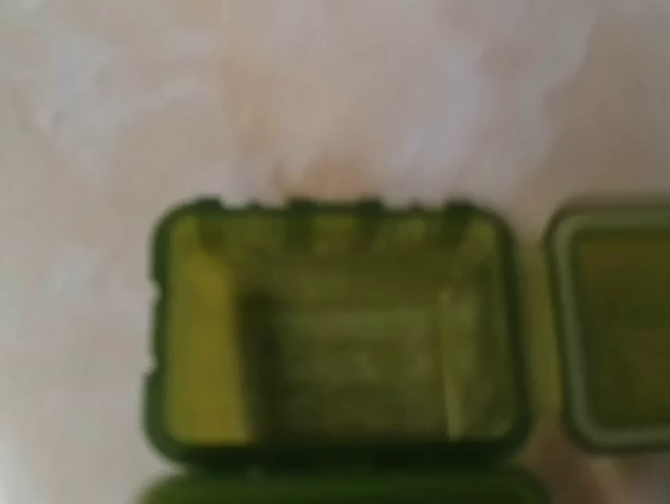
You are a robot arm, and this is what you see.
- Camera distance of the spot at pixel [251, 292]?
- 9.2 cm
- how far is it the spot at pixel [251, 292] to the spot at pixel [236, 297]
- 0.2 cm
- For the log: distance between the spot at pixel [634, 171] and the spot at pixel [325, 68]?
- 4.6 cm
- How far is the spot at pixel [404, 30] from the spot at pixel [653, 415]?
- 6.3 cm
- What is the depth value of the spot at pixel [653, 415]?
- 9.8 cm
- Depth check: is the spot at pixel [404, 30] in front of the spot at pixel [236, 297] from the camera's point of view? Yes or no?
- No
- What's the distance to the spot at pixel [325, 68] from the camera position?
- 11.1 cm
